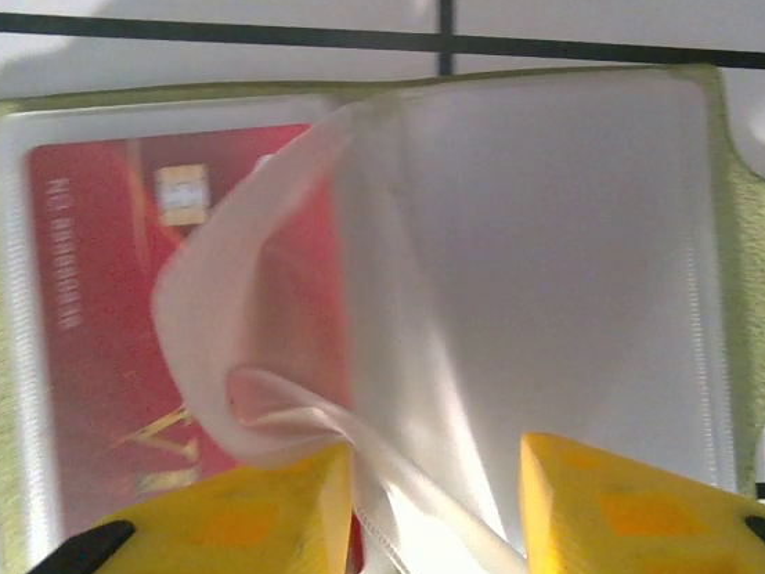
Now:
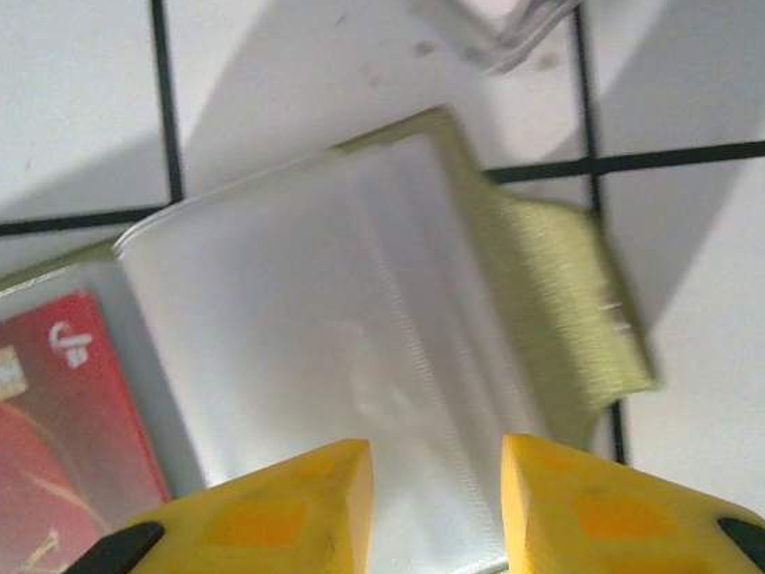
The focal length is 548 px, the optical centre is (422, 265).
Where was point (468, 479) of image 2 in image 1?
[716, 372]
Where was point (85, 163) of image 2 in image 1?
out of view
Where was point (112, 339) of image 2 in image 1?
[349, 176]
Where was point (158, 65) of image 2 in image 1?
out of view
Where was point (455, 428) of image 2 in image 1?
[710, 317]
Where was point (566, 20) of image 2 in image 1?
out of view
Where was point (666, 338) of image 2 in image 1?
out of view
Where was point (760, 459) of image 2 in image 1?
out of view
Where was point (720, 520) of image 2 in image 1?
on the gripper
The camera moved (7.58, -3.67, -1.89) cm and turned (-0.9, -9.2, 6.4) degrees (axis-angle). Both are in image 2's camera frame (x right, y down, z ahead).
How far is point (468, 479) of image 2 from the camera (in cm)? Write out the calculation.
In image 1: (716, 372)
Lens distortion: small
Without the rotation = (716, 372) rotated by (0.9, 9.2, -6.4) degrees = (851, 332)
Parallax in x = 851 - 468 = 383 px
Pixels from centre = 851 - 422 = 429 px
Depth = (focal length · move right - pixels from centre · move ahead) / parallax = (548 · 7.58 - 429 · (-1.89)) / 383 = (4153.84 - (-810.81)) / 383 = 4964.65 / 383 = 13.0 cm
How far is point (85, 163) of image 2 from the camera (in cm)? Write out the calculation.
In image 1: out of view, so can't triangulate
Estimated depth ≈ 13.3 cm
